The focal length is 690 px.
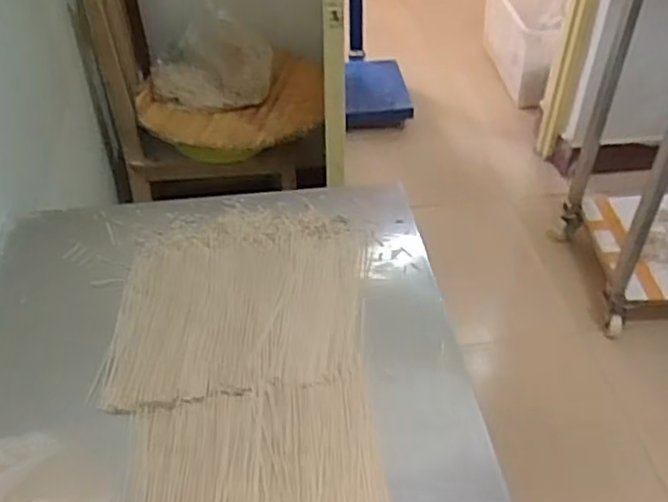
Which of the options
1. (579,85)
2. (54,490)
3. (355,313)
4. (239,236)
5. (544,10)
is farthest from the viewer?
(544,10)

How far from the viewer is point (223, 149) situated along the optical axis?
1.589 metres

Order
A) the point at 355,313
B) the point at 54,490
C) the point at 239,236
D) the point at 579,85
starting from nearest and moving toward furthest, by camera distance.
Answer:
the point at 54,490
the point at 355,313
the point at 239,236
the point at 579,85

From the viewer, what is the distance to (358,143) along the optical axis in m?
2.613

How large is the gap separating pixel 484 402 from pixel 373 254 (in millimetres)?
950

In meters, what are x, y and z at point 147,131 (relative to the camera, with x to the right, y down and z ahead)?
(-0.459, -0.294, 1.704)

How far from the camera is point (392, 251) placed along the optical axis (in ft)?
3.261

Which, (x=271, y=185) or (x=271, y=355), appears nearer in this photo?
(x=271, y=355)

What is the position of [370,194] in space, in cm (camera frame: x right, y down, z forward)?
(5.7, -8.8, 108.5)

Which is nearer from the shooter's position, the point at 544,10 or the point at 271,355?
the point at 271,355

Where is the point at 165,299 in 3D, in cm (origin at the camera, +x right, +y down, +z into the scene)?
(-21.5, 6.1, 88.5)

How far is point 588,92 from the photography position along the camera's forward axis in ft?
7.669

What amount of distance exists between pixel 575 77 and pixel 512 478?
138.8 cm

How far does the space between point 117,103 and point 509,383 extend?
1.210 m

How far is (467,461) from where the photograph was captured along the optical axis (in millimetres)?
749

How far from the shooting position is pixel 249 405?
767 millimetres

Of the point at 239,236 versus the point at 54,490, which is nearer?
the point at 54,490

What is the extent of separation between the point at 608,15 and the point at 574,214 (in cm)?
64.1

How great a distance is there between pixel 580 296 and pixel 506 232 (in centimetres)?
28.0

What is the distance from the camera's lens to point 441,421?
30.88 inches

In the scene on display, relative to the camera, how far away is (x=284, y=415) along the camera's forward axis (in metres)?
0.752

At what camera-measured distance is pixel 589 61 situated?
2297 mm

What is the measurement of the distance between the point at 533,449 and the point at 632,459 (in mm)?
234
